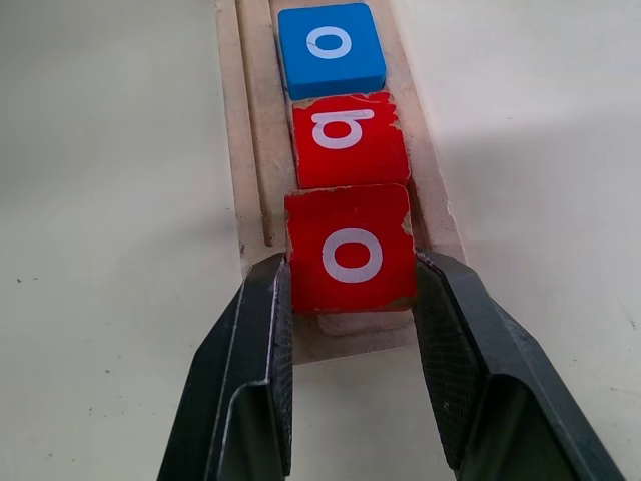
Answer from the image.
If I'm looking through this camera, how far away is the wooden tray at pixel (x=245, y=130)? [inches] 5.0 inches
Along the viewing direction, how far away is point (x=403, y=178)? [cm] 10.9 centimetres
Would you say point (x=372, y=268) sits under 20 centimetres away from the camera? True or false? true
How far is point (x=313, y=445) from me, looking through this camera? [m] 0.091 metres
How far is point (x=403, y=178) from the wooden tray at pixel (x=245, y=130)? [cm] 5.3 centimetres
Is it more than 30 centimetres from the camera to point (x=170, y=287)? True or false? false
